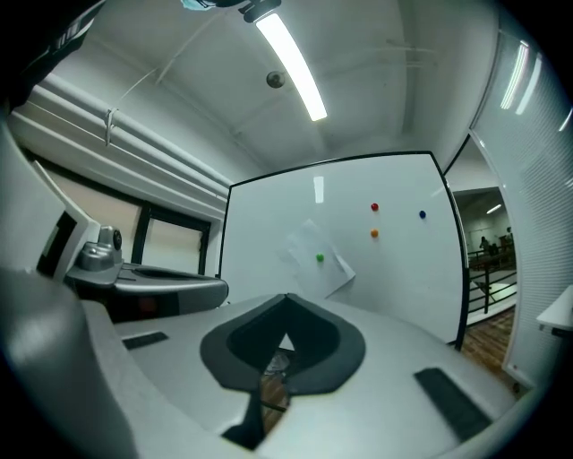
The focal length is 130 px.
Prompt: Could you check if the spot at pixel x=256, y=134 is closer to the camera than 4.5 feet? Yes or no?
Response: No

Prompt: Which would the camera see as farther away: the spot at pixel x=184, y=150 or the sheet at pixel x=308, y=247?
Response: The spot at pixel x=184, y=150

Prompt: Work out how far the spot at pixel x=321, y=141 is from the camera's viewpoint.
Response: Roughly 7.1 feet

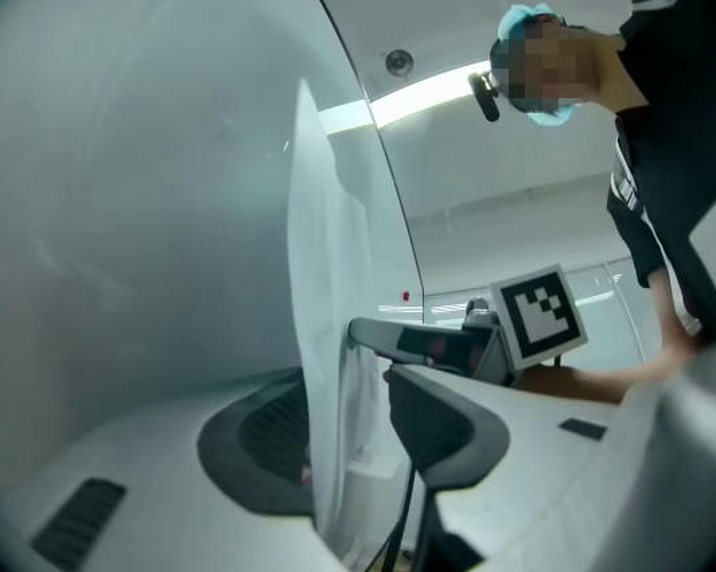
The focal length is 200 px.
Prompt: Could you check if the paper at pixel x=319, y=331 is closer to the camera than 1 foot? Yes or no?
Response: Yes

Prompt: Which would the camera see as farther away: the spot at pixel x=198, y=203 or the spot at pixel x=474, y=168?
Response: The spot at pixel x=474, y=168

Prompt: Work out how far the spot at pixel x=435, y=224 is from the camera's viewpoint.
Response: Roughly 8.1 feet

